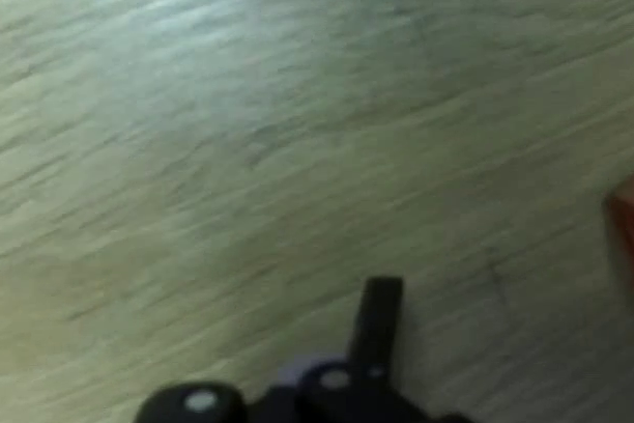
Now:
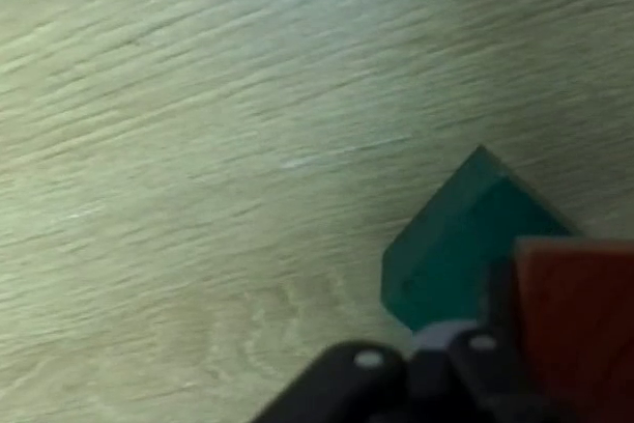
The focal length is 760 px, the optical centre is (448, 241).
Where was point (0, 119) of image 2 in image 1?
out of view
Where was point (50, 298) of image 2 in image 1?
out of view
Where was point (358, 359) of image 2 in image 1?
on the gripper
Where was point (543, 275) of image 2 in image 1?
moved
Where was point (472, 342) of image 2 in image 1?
on the gripper
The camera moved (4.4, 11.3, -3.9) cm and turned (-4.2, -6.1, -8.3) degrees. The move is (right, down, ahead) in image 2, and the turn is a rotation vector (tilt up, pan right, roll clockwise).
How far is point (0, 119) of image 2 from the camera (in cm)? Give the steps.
Same point in image 1: out of view, so can't triangulate
Estimated depth: about 23.4 cm
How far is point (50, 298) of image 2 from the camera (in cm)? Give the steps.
Same point in image 1: out of view, so can't triangulate
Estimated depth: about 25.0 cm
